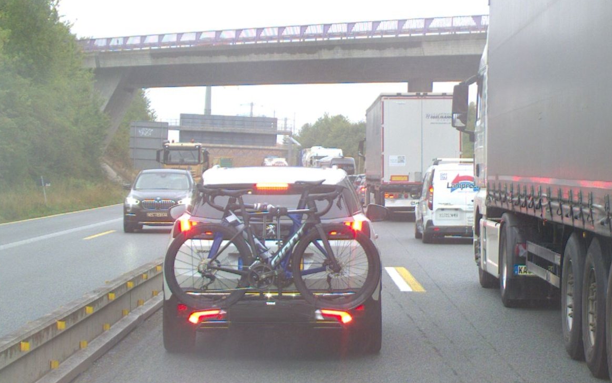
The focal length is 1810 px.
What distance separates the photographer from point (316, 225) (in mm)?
13863

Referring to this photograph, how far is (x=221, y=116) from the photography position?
1353 centimetres

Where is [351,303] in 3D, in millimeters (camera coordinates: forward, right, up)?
(13773, 350, -846)

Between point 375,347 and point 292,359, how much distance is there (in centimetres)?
105

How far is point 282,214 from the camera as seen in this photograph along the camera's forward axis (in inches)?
539

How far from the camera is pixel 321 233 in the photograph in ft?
44.8

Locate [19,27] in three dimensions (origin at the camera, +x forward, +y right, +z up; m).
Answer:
(77.26, -12.17, 6.91)

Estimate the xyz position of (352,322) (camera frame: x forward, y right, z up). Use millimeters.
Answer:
(13611, 355, -979)

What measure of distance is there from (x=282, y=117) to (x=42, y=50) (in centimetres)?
6568

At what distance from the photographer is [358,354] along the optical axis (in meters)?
13.8

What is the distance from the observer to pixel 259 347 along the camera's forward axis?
13.6 meters

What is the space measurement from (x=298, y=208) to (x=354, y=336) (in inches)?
42.1

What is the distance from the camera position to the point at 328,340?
13823 millimetres

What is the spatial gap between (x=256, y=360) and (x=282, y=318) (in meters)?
0.37

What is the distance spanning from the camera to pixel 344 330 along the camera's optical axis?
44.5ft

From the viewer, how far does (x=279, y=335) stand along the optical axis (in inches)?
547

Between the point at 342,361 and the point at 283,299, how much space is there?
0.64 meters
